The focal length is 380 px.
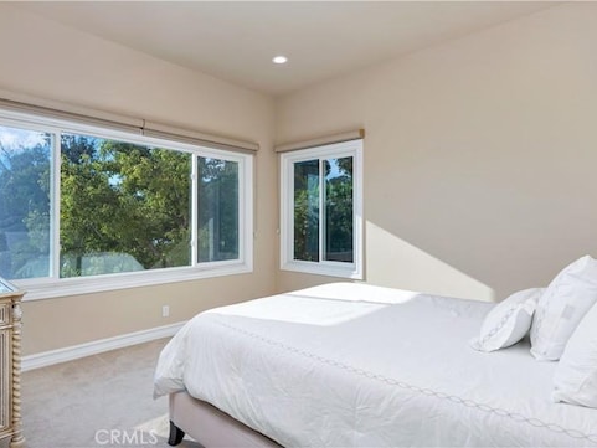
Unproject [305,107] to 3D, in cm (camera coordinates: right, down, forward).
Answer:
(9, -141, 457)

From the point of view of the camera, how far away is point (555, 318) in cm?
132

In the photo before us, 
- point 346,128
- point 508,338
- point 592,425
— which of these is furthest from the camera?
point 346,128

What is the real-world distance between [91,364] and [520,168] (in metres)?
3.84

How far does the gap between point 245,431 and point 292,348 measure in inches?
16.7

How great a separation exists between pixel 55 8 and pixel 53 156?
45.1 inches

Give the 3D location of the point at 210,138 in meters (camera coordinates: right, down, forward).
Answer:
(-0.98, -0.94, 4.14)

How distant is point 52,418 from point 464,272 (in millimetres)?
3227

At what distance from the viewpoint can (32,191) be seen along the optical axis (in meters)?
3.05

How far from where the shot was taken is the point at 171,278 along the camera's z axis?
12.9ft

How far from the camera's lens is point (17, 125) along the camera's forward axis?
2937 mm

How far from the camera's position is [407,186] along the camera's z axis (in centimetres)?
372

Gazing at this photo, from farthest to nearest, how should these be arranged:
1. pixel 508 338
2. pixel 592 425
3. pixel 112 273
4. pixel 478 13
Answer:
pixel 112 273
pixel 478 13
pixel 508 338
pixel 592 425

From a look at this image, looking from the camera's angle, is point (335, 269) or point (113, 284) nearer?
point (113, 284)

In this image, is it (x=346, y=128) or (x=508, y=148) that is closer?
(x=508, y=148)

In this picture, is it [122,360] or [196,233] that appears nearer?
[122,360]

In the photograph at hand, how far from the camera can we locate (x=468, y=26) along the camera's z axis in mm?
3186

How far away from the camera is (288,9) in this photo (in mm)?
2890

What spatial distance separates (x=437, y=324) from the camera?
1809 millimetres

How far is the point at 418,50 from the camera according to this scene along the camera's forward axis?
3.60 metres

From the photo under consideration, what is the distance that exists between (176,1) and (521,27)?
2.70m

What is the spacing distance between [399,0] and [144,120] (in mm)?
2450

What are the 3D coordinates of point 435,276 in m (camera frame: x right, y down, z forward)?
(1.27, 0.49, 3.53)
